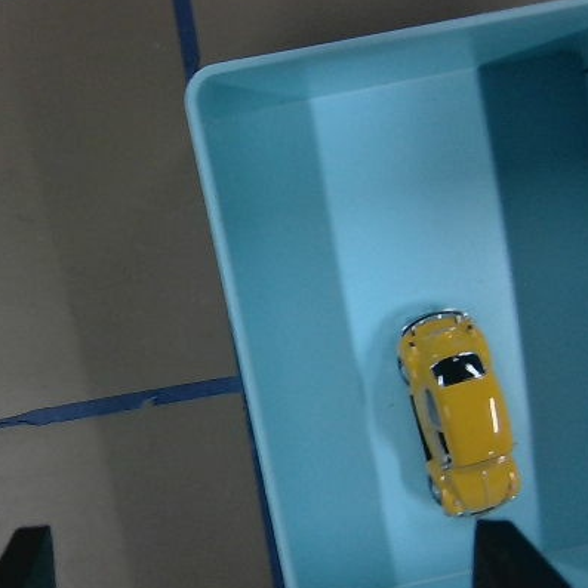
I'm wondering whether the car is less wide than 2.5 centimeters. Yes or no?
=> No
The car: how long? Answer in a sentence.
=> Along its longest axis, the car measures 11.1 centimeters.
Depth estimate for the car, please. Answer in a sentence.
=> By my estimate, the car is 36.7 centimeters from the camera.
